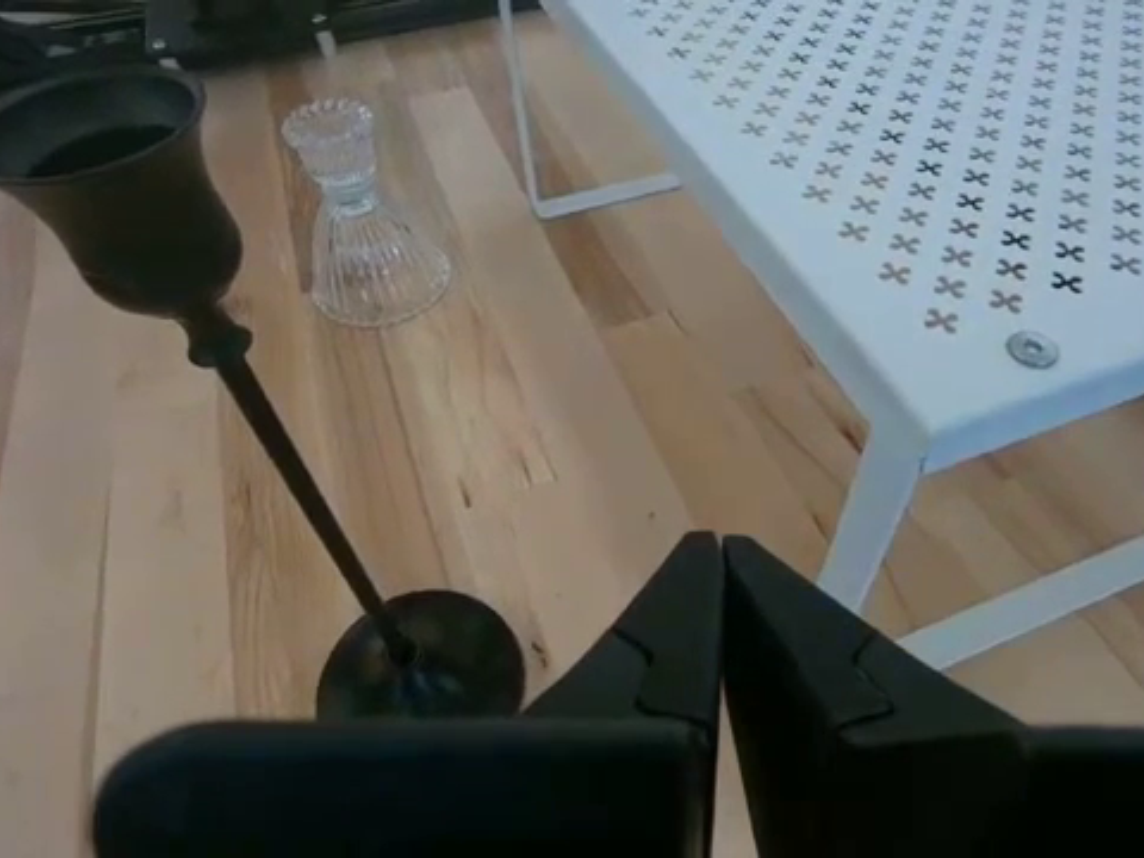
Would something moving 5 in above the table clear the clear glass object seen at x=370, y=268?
yes

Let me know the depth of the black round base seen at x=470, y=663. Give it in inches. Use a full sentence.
In camera coordinates, the black round base seen at x=470, y=663 has a depth of 10.0 in.

